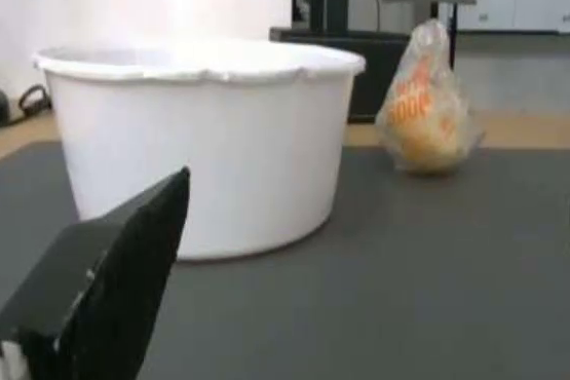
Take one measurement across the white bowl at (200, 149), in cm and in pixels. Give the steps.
Physical size ≈ 17.6 cm
Edges: (65, 156), (342, 143)
Size in the image = sqrt((342 - 65)^2 + (156 - 143)^2) = 277 px
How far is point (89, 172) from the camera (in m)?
0.30
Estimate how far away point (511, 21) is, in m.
2.90
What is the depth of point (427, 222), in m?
0.38
